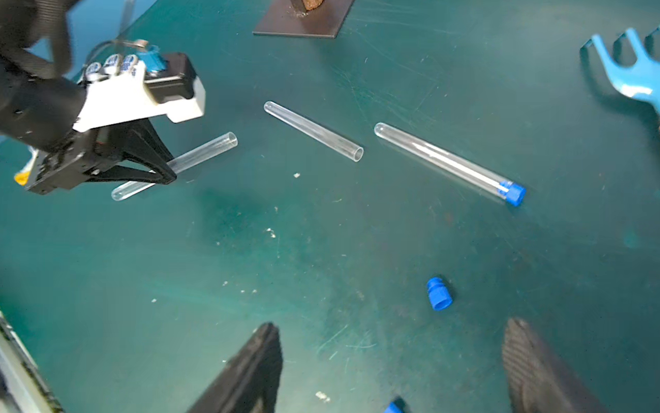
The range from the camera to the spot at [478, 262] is 282mm.
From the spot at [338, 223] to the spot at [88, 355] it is 256mm.
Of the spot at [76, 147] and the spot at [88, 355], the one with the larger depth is the spot at [88, 355].
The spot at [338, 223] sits 345mm from the camera.
